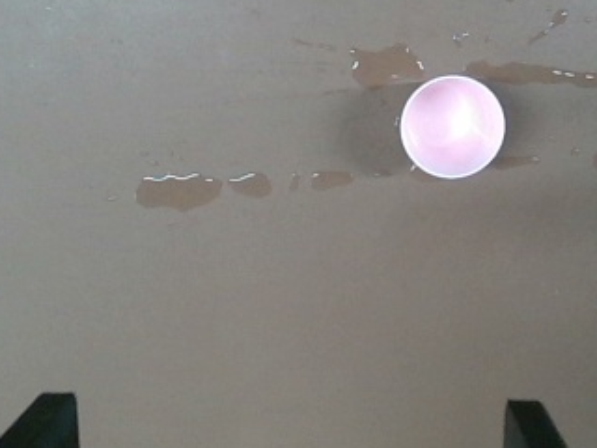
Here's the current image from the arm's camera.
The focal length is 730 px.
The Euclidean distance from point x=263, y=284 to the cup near x=454, y=127 measures 22 centimetres.
Going straight from point x=206, y=116 to point x=340, y=139 covers 12 centimetres.
Relative to the camera, the cup near x=454, y=127 sits at a depth of 56 centimetres.
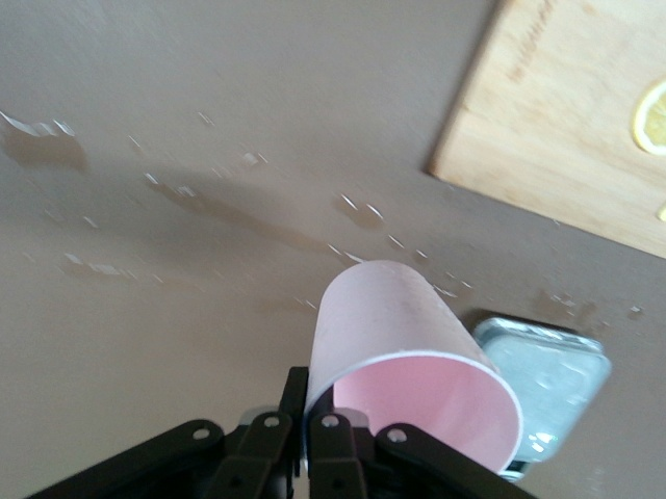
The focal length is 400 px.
The Euclidean distance from the cup near x=406, y=368 to the tabletop near x=157, y=156 measures 23 centimetres.
Going straight from point x=596, y=209 to point x=296, y=281 covers 27 centimetres.
Relative to the camera, point x=596, y=209 sits at a depth of 35 centimetres.
